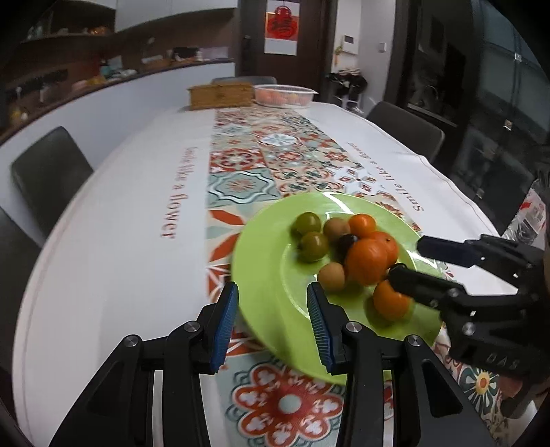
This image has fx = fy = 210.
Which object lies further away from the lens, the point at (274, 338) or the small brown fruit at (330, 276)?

small brown fruit at (330, 276)

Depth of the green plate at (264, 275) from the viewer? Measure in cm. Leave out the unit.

18

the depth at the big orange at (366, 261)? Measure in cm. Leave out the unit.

16

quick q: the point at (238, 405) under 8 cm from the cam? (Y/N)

N.

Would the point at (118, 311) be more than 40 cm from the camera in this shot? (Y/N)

N.

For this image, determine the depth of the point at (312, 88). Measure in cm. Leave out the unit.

189

